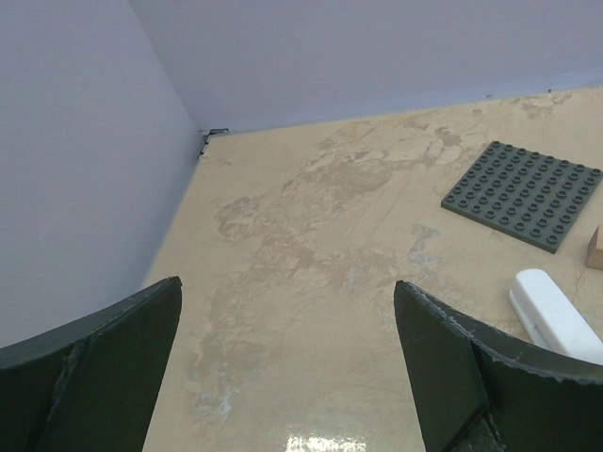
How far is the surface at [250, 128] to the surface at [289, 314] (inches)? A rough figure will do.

roughly 16 in

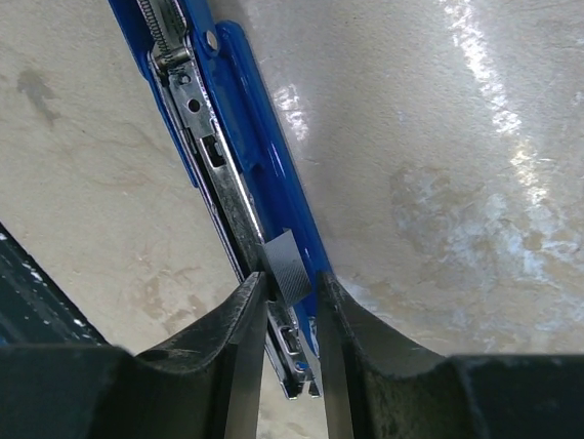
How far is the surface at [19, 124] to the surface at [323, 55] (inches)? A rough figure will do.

roughly 5 in

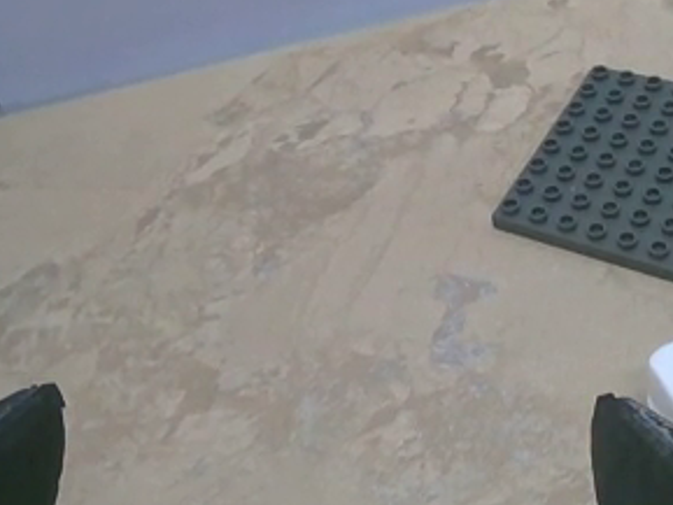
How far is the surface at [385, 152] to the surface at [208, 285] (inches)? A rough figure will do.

roughly 5 in

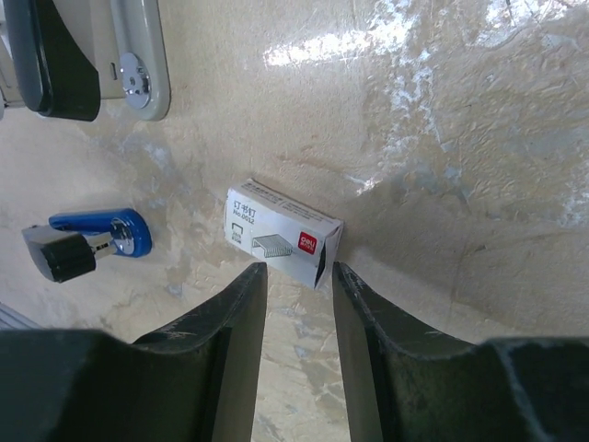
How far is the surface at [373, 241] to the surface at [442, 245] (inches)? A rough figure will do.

roughly 1 in

